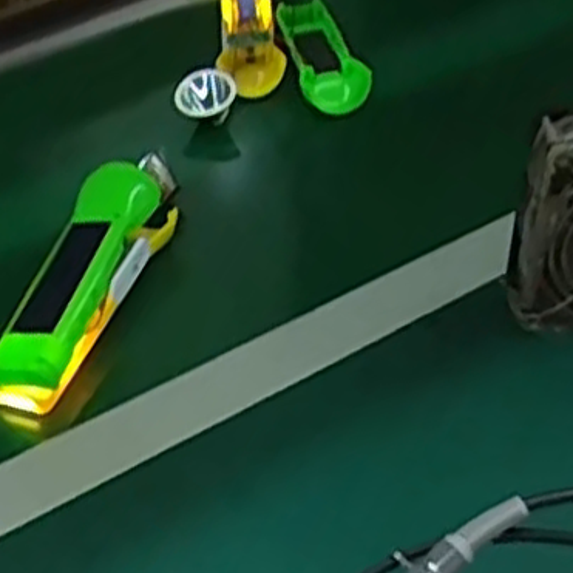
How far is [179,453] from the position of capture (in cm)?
52.3

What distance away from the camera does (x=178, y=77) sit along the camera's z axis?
2.501 ft

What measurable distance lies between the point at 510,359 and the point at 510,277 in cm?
5.7

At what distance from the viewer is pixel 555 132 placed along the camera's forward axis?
521 millimetres

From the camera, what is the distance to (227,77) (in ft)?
2.51

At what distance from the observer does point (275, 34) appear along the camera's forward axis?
33.14 inches

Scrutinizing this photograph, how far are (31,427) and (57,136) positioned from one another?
334 mm

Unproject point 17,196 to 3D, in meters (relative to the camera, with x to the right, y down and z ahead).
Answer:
(-0.228, -0.076, 0.872)

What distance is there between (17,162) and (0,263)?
0.353 feet

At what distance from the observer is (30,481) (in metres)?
0.50

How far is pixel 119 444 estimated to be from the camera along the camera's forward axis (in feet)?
1.73

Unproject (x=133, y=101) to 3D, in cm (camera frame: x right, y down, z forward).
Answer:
(-11.6, -14.0, 77.8)

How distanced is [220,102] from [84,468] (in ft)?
1.13

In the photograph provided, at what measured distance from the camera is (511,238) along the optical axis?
0.60 metres

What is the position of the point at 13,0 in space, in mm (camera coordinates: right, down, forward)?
(-228, -238, 854)

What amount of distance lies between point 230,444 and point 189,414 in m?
0.03

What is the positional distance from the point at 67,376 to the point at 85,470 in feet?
0.17

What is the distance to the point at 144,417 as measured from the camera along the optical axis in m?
0.53
